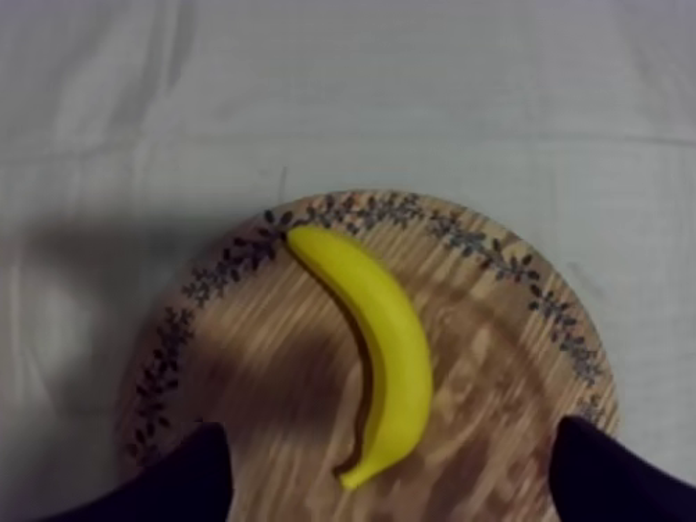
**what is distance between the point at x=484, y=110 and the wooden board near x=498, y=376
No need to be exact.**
about 19 cm

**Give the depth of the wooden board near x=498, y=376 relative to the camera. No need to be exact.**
about 34 cm

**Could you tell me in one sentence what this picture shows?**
A yellow banana lies on a round, wood-look plate with a dark leafy border, set on a pale cloth-like surface, with dark gripper fingers at the bottom corners.

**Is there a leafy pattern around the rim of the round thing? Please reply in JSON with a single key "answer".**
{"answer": "yes"}

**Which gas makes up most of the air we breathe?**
Nitrogen

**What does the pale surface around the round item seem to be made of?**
Fabric, by the look of it

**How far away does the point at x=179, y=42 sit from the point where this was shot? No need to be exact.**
about 37 cm

